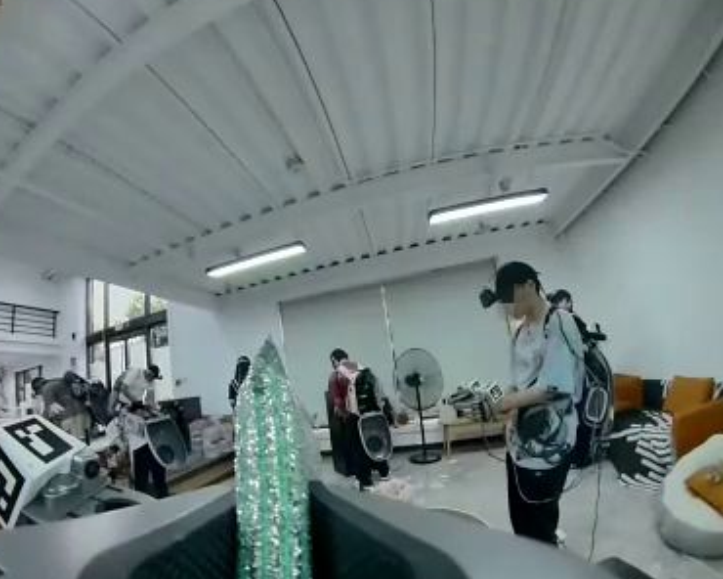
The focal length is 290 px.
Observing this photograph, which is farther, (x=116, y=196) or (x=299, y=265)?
(x=299, y=265)

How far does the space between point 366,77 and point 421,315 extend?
341.8 centimetres

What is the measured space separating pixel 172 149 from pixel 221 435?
13.590 feet

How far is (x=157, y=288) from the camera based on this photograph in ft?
11.520

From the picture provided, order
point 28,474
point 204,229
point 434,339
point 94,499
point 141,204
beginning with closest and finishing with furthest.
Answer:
point 28,474
point 94,499
point 141,204
point 204,229
point 434,339

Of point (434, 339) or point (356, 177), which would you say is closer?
point (356, 177)

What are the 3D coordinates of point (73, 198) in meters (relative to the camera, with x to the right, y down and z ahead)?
(-2.300, -0.889, 1.708)

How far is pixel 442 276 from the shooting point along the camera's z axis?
4653 mm

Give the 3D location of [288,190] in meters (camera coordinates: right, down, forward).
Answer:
(-0.653, -0.941, 2.694)

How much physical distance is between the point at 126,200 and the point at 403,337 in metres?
3.963

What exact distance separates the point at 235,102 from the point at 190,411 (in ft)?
14.648

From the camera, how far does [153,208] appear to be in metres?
2.269

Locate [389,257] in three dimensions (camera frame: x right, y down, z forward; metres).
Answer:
(0.441, -0.500, 4.707)

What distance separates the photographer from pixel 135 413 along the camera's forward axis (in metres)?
1.747

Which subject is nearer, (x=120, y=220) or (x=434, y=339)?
(x=120, y=220)

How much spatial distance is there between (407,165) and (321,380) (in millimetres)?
3346

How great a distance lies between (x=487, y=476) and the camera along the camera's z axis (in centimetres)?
273.1

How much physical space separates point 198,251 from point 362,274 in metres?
2.510

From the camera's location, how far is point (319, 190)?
9.233ft

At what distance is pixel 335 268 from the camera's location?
4.797 meters

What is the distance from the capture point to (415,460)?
3.564 m

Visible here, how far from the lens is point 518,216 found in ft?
13.515

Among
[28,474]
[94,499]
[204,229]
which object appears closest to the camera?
[28,474]
